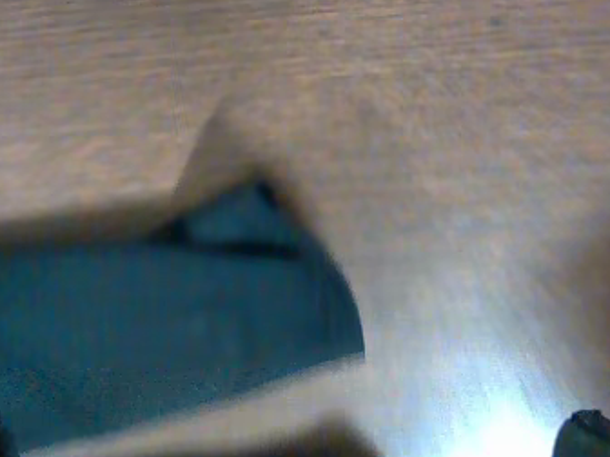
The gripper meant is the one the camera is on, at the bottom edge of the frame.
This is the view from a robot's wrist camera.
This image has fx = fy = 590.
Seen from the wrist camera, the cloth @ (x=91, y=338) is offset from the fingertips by 6.4 centimetres left.
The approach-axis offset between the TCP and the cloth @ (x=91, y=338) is 9.3 centimetres.
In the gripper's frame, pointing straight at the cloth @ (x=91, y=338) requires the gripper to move down.
